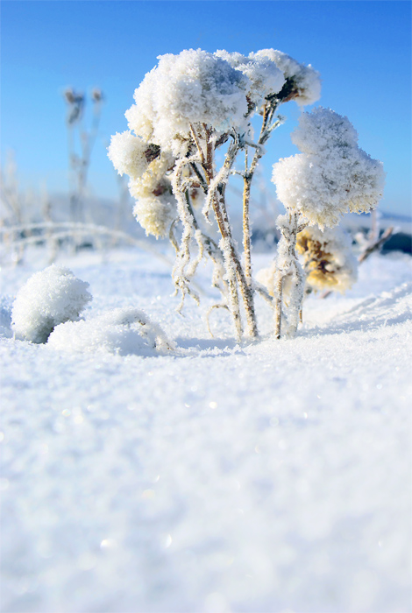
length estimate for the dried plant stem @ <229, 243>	119 mm
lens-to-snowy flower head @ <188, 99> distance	231 mm
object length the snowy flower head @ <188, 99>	59 mm
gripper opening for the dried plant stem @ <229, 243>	6 mm
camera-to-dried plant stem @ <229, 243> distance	284 mm
